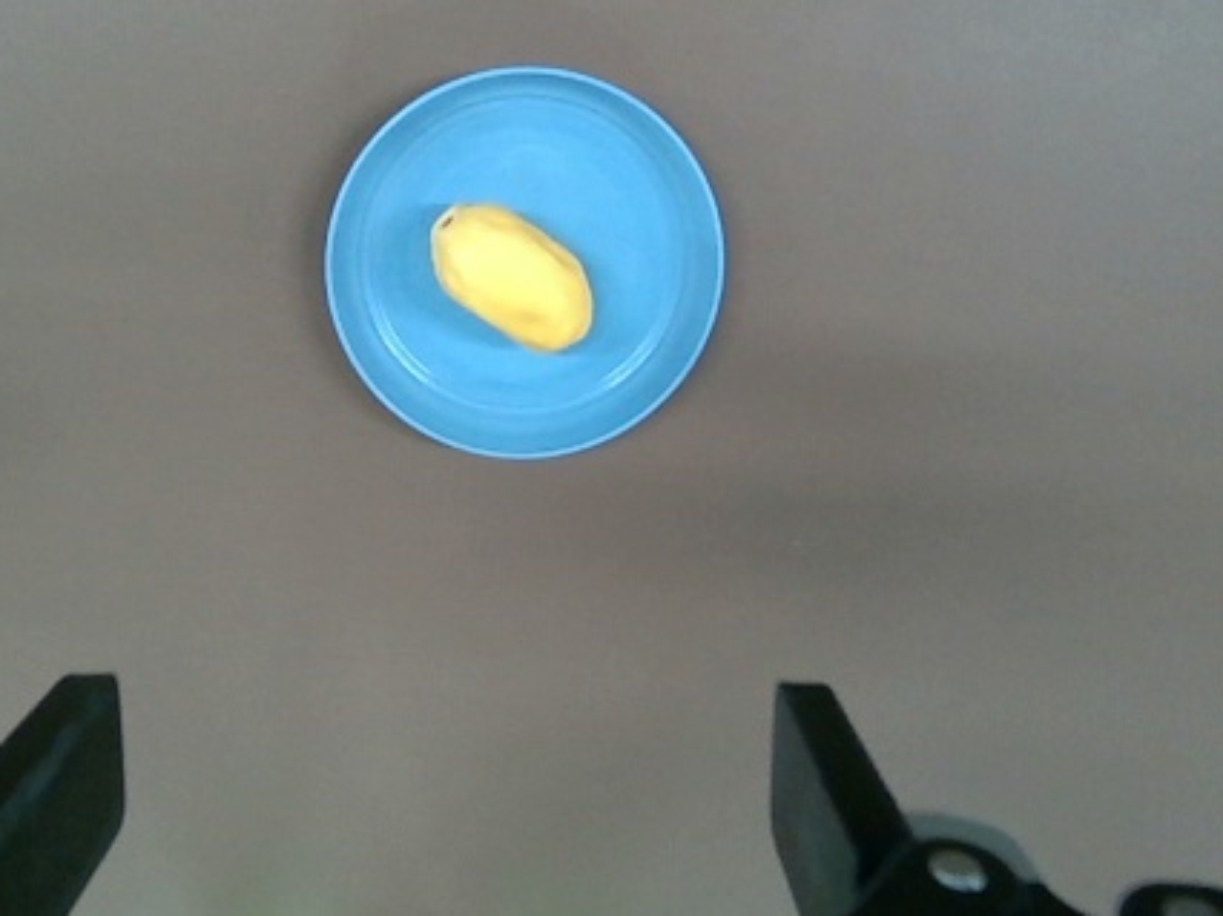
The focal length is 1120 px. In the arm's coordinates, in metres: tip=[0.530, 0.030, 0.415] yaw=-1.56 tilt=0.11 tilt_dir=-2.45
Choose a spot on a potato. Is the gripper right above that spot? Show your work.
Potato: at (515, 277)
Spot straight below the gripper: (446, 276)
Error right in the image ≈ 0.032 m
Error up in the image ≈ 0.001 m
Image right, in the arm's axes = (cos(yaw), sin(yaw)) = (cos(-1.56), sin(-1.56)) = (0.011, -1.000)
Image up, in the arm's axes = (-sin(yaw), cos(yaw)) = (1.000, 0.011)
Move = error right × image right + error up × image up = 0.032 × (0.011, -1.000) + 0.001 × (1.000, 0.011) = (0.001, -0.032) m
Target = tip + move = (0.530, 0.030) + (0.001, -0.032) = (0.531, -0.002) m
Length of the move = √(0.001² + (-0.032)²) = 0.032 m
Lined up (within 0.02 m)? 0.032 ≥ 0.02, so no
